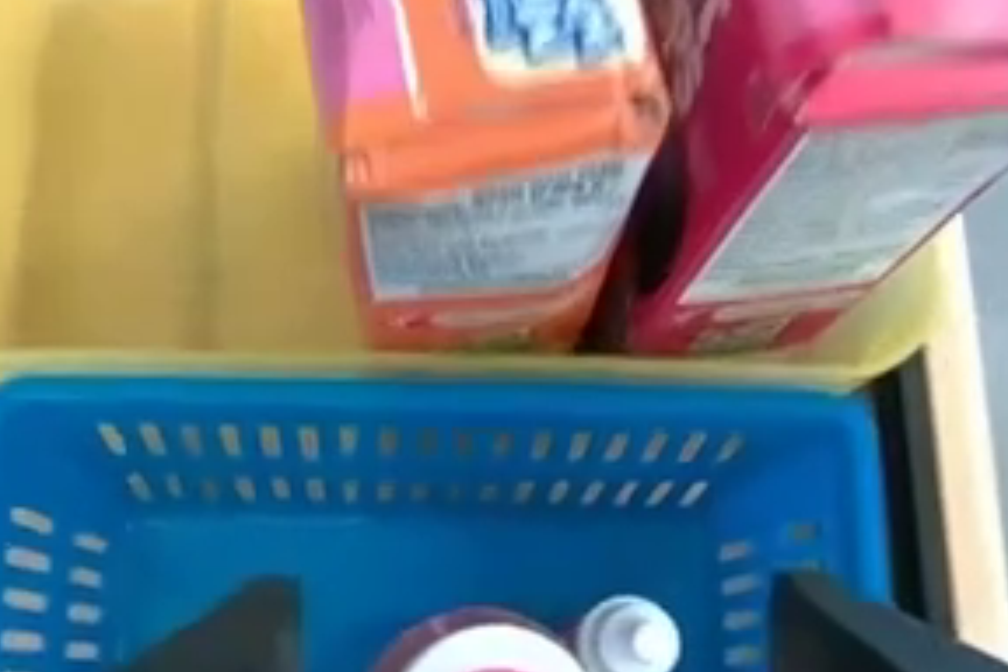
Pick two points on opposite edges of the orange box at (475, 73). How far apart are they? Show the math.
Real span ≈ 3.9 cm
Edges: (321, 100), (648, 44)
Span in the image = √((648 − 321)² + (100 − 44)²) = 332 px
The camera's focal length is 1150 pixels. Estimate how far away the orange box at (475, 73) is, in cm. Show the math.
Depth = focal length × real span / span in the image = 1150 × 3.9 / 332 = 13.5 cm
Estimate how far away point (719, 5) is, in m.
0.15
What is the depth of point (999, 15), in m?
0.14
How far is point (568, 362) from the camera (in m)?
0.19
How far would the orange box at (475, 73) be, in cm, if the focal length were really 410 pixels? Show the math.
Depth = focal length × real span / span in the image = 410 × 3.9 / 332 = 4.8 cm
